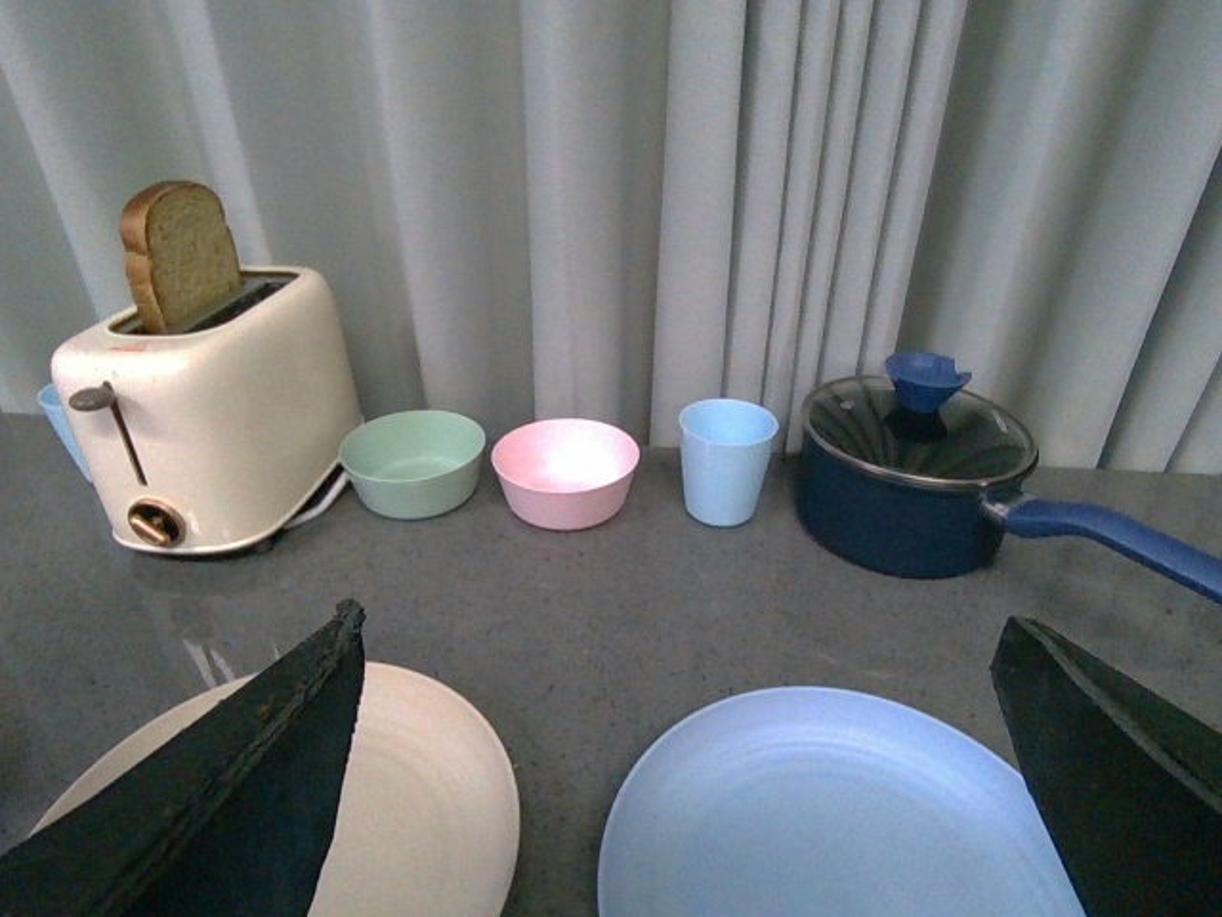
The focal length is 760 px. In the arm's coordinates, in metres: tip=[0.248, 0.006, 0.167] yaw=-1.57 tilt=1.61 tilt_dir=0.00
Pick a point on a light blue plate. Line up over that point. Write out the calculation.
Light blue plate: at (841, 810)
Spot straight below the gripper: below the picture
Offset right in the picture ≈ 0.100 m
Offset up in the picture ≈ 0.179 m
Picture right, in the arm's axes = (cos(yaw), sin(yaw)) = (cos(-1.57), sin(-1.57)) = (0.001, -1.000)
Picture up, in the arm's axes = (-sin(yaw), cos(yaw)) = (1.000, 0.001)
Move = offset right · picture right + offset up · picture up = 0.100 · (0.001, -1.000) + 0.179 · (1.000, 0.001) = (0.179, -0.100) m
Goal = tip + move = (0.248, 0.006) + (0.179, -0.100) = (0.427, -0.094) m
Distance to move = √(0.179² + (-0.100)²) = 0.205 m
Lined up before the move (within 0.02 m)? 0.205 ≥ 0.02, so no
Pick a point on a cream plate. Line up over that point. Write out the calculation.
Cream plate: at (409, 803)
Spot straight below the gripper: below the picture
Offset right in the picture ≈ -0.117 m
Offset up in the picture ≈ 0.179 m
Picture right, in the arm's axes = (cos(yaw), sin(yaw)) = (cos(-1.57), sin(-1.57)) = (0.001, -1.000)
Picture up, in the arm's axes = (-sin(yaw), cos(yaw)) = (1.000, 0.001)
Move = offset right · picture right + offset up · picture up = -0.117 · (0.001, -1.000) + 0.179 · (1.000, 0.001) = (0.179, 0.117) m
Goal = tip + move = (0.248, 0.006) + (0.179, 0.117) = (0.427, 0.123) m
Distance to move = √(0.179² + 0.117²) = 0.214 m
Lined up before the move (within 0.02 m)? 0.214 ≥ 0.02, so no
